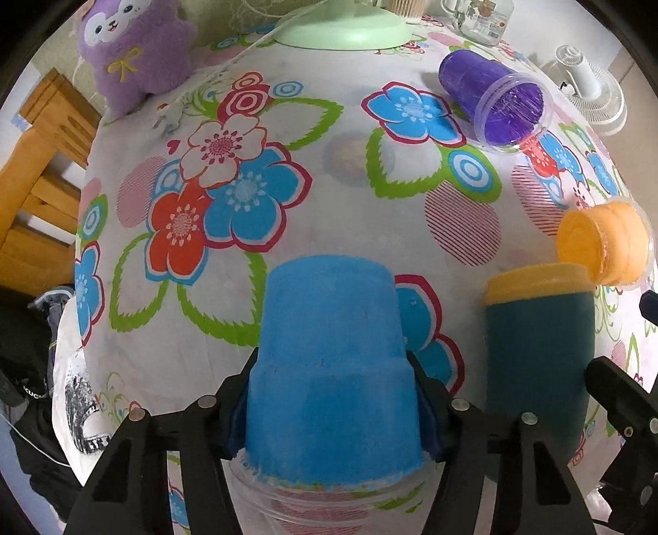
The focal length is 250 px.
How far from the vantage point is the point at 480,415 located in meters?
0.07

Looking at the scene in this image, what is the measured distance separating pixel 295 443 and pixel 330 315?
0.135ft

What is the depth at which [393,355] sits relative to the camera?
81 millimetres

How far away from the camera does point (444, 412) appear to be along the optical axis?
0.236ft

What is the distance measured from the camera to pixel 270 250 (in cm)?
13.7

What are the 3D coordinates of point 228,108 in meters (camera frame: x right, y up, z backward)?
(-0.088, 0.152, -0.162)

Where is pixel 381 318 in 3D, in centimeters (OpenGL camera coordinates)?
(1.7, -1.1, -8.4)

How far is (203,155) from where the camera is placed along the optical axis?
15.2cm

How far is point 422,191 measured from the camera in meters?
0.14

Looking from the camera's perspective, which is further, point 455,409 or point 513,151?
point 513,151

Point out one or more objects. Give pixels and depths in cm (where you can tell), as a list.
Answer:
- wooden chair [37,185]
- blue cup [333,371]: 7.1 cm

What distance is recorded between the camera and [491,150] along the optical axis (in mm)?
148

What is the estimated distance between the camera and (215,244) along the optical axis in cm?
13.9

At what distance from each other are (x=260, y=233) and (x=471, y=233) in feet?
0.42

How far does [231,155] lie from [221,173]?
0.053 feet

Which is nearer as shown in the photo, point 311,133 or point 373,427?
point 373,427

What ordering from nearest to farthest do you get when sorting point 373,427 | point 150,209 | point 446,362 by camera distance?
point 373,427
point 446,362
point 150,209

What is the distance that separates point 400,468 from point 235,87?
28.9 centimetres
